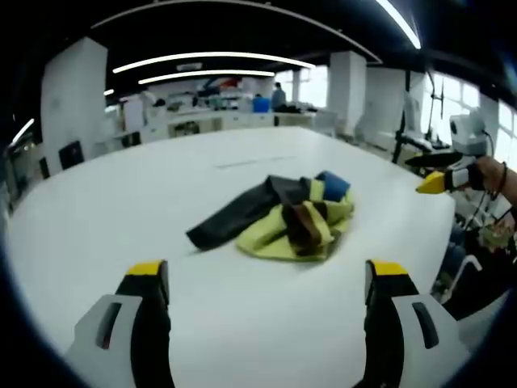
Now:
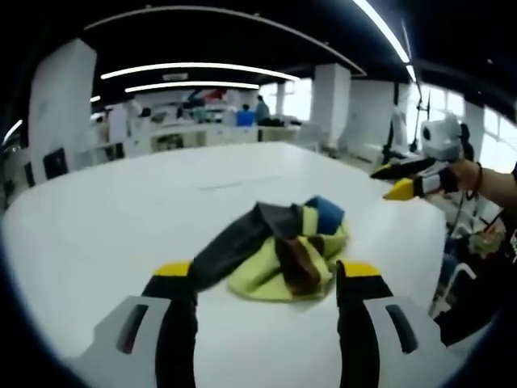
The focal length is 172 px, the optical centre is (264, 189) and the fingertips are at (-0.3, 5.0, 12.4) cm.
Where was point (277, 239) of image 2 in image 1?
[284, 205]
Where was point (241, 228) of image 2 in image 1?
[252, 196]
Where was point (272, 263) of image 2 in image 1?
[279, 226]
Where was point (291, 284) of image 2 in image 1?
[295, 245]
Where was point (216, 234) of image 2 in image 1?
[227, 202]
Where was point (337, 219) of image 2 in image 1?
[342, 190]
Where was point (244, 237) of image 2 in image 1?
[254, 203]
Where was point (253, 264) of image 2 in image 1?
[261, 226]
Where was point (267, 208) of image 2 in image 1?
[278, 181]
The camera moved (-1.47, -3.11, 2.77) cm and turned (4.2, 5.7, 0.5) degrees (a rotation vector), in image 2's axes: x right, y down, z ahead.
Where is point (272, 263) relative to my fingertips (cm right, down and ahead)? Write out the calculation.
Same point in image 1: (279, 226)
Lens distortion: too large to triangulate
Depth ~ 22.9 cm
Right of the camera ~ 1.1 cm
Down from the camera ~ 10.5 cm
Offset = (right, down, depth) - fingertips = (1.1, 10.5, 22.9) - (-0.3, 5.0, 12.4) = (1.4, 5.5, 10.5) cm
If I closed now, would that point be between the fingertips? no
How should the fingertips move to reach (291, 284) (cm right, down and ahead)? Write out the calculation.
Same point in image 1: (295, 245)
Lens distortion: too large to triangulate
Depth ~ 20.1 cm
Right of the camera ~ 3.5 cm
Down from the camera ~ 12.6 cm
Offset = (right, down, depth) - fingertips = (3.5, 12.6, 20.1) - (-0.3, 5.0, 12.4) = (3.8, 7.6, 7.7) cm
If I closed now, would that point be between the fingertips? no
